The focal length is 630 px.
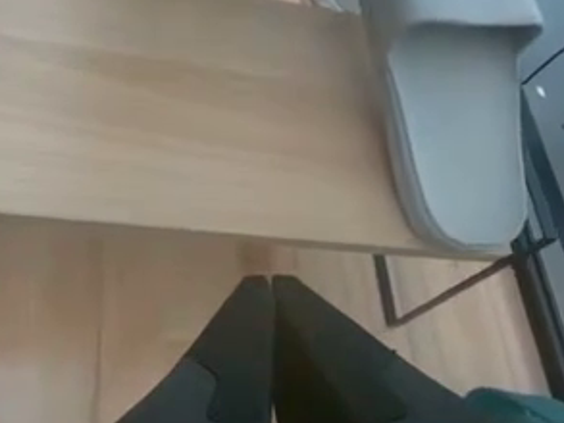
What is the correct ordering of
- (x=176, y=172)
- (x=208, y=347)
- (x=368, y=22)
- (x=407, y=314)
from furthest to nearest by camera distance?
(x=407, y=314) → (x=368, y=22) → (x=176, y=172) → (x=208, y=347)

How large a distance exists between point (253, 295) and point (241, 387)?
3.1cm

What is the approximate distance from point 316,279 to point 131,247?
156 millimetres

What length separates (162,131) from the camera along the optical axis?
36.9 centimetres

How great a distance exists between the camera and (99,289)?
45.6cm

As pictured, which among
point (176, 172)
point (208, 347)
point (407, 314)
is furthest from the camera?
point (407, 314)

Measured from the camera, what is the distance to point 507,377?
550 millimetres

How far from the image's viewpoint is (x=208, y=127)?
383 millimetres

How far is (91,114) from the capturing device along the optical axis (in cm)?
35.5

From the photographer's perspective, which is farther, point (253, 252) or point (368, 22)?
point (253, 252)

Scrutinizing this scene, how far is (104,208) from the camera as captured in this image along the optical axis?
333 millimetres

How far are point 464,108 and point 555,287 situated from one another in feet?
0.92

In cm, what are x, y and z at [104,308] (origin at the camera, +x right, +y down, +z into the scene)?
(-13.1, 7.2, 45.1)

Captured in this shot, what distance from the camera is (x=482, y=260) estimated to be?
0.42m

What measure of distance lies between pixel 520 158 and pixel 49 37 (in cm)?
30.8

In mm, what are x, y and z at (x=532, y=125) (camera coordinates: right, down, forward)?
(801, -279, 2089)

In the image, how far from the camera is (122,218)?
1.100 feet

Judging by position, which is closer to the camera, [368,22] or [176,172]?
[176,172]

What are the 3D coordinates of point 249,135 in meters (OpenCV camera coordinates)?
(-0.021, -0.048, 0.392)

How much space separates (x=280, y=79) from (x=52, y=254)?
212 millimetres

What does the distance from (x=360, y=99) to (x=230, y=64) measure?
96mm

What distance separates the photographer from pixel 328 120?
1.382ft

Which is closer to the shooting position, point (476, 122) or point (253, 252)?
point (476, 122)
